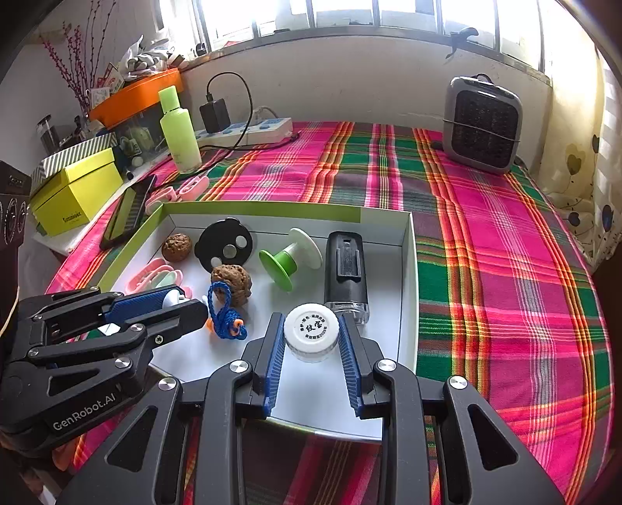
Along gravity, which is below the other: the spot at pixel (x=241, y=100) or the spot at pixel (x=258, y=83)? The spot at pixel (x=241, y=100)
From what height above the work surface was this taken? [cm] 13.9 centimetres
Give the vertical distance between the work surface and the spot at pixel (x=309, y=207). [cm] 3.1 centimetres
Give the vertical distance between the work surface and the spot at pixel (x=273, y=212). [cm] 2.5 centimetres
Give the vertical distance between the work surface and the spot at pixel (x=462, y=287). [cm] 0.0 centimetres
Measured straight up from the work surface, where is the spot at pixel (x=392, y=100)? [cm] 3.8 centimetres
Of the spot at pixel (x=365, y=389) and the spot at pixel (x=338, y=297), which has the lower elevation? The spot at pixel (x=338, y=297)
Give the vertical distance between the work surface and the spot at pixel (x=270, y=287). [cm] 0.0 centimetres
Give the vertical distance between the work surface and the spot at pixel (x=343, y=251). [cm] 2.2 centimetres
